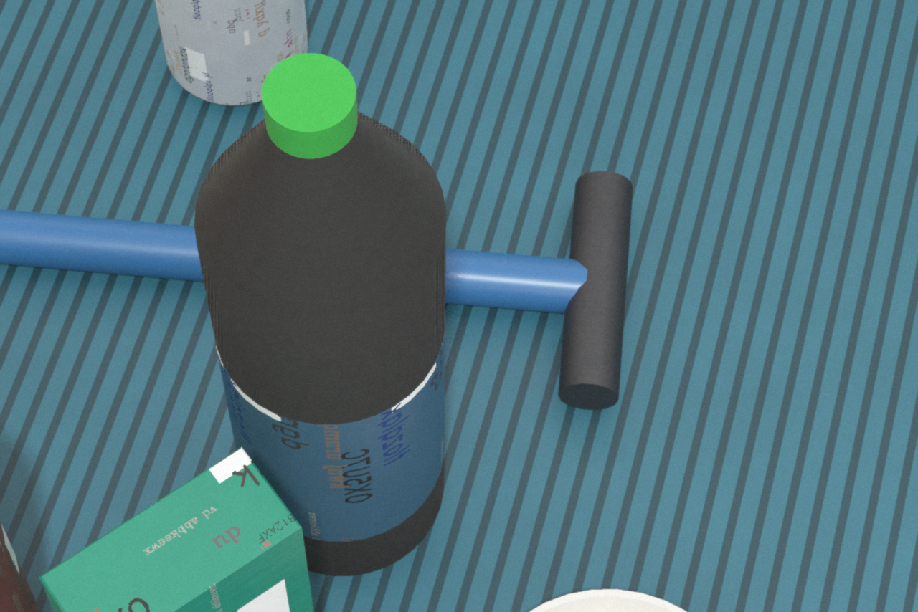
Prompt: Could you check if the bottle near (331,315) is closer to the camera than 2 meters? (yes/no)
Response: yes

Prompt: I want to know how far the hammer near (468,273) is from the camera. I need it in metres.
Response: 1.004 meters

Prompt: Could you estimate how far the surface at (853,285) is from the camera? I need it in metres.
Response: 1.031 meters

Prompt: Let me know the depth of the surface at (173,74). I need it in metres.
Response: 1.074 meters

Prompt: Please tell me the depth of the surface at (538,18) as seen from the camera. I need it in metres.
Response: 1.100 meters

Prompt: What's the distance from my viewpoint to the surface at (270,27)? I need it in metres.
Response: 1.023 meters

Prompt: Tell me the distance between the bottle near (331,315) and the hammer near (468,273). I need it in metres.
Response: 0.255 meters

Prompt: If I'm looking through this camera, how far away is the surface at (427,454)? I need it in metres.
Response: 0.898 meters

